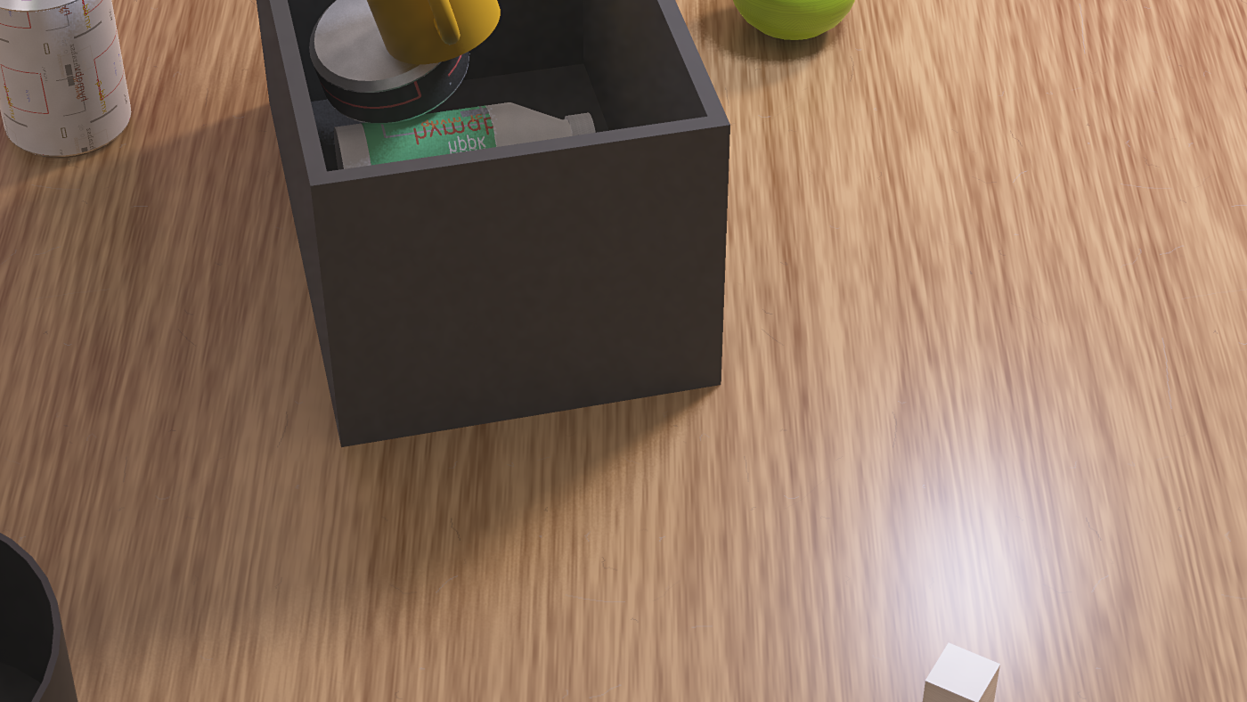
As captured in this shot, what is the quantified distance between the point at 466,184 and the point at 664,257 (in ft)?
0.379

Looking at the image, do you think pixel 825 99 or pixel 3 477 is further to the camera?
pixel 825 99

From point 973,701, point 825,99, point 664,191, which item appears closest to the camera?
point 973,701

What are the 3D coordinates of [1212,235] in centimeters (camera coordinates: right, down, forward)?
(33.0, -6.5, 132.1)

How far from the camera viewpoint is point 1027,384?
123.3cm

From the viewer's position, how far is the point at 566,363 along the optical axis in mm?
1197

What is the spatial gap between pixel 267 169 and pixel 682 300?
1.009 feet

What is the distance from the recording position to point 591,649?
110.1 centimetres

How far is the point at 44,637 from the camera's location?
1046mm

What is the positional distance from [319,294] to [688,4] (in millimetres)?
420

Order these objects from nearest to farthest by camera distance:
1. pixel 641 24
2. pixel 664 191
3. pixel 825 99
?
pixel 664 191 → pixel 641 24 → pixel 825 99

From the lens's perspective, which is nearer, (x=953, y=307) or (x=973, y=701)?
(x=973, y=701)

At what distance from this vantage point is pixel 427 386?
118.5 cm

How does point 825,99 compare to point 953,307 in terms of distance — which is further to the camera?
point 825,99

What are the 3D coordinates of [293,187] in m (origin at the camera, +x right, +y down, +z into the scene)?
(-0.177, -0.088, 1.268)

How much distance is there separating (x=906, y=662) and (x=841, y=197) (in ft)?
1.125

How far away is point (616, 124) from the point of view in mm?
1361

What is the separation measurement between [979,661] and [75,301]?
0.535 metres

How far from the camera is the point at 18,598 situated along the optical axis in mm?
1046

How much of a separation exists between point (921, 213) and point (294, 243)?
35.4cm

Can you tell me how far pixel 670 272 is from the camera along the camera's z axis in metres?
1.172

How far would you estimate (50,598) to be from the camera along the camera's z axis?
0.999 meters

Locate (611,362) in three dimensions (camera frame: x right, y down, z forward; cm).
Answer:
(-0.6, 0.6, 120.4)
